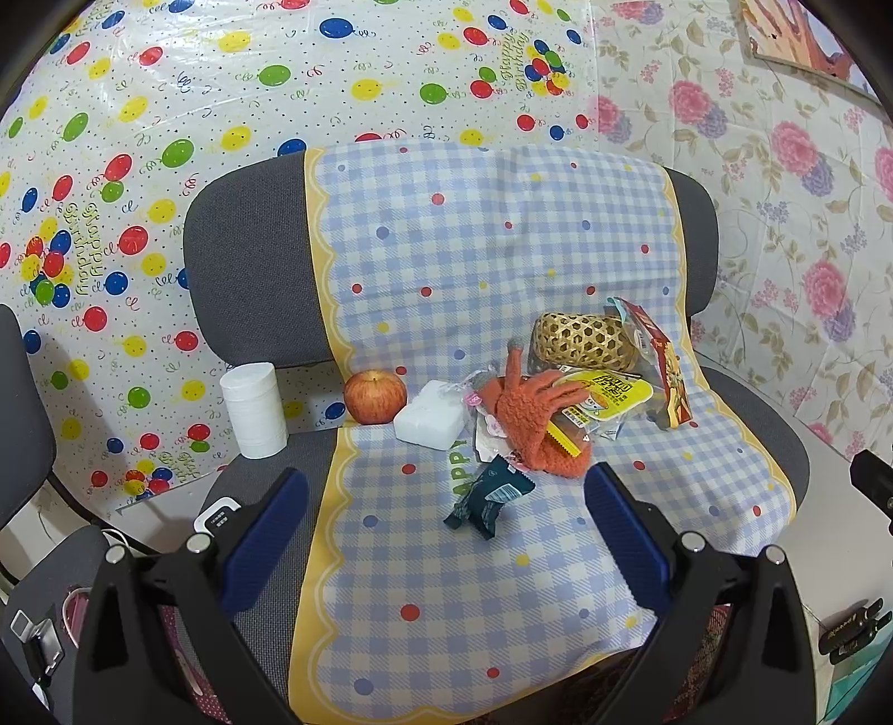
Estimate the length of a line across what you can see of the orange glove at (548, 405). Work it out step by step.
True size ≈ 9.0 cm
Opposite edges: (514, 445), (569, 382)
Apparent size = sqrt((569 - 514)^2 + (445 - 382)^2) = 84 px
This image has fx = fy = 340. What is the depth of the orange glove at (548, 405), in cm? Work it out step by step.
Distance = focal length * true size / apparent size = 340 * 9.0 / 84 = 36.4 cm
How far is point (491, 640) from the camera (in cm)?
20.8
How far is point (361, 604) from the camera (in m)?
0.237
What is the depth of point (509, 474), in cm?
30.0
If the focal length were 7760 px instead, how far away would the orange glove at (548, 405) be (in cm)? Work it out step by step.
Distance = focal length * true size / apparent size = 7760 * 9.0 / 84 = 831.4 cm
